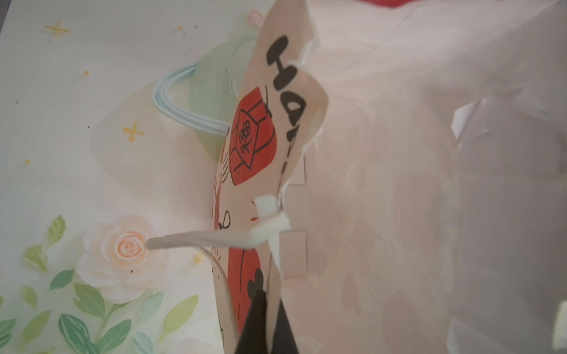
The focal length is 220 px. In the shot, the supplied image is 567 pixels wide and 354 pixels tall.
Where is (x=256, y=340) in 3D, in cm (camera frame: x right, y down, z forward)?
(-0.8, 4.6, 6.7)

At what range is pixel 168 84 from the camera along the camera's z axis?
0.280 meters

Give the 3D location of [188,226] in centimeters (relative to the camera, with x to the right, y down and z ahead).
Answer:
(-12.5, 6.0, 28.4)

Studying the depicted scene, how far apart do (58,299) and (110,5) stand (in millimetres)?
334

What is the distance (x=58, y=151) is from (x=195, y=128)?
154 millimetres

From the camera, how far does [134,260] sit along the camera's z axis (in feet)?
0.864

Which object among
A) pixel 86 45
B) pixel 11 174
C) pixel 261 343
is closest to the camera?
pixel 261 343

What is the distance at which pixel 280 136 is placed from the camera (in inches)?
3.24

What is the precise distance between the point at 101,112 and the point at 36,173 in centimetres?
9.4

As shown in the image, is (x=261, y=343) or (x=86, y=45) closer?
(x=261, y=343)

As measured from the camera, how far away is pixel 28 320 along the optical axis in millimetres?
228

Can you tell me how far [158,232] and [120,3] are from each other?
272 millimetres

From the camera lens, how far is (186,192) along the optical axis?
284 millimetres

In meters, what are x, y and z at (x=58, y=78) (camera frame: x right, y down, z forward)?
(-0.263, -0.107, 0.242)

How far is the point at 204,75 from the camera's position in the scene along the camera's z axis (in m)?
0.294

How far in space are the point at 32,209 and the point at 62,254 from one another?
57 mm

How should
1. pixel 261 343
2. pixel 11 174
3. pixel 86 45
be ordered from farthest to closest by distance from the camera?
pixel 86 45 > pixel 11 174 > pixel 261 343

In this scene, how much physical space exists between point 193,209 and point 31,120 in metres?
0.202

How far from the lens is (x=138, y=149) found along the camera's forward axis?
0.267 meters

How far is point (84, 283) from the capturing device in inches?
9.69

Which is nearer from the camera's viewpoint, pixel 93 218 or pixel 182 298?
pixel 93 218

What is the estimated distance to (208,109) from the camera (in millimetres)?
294
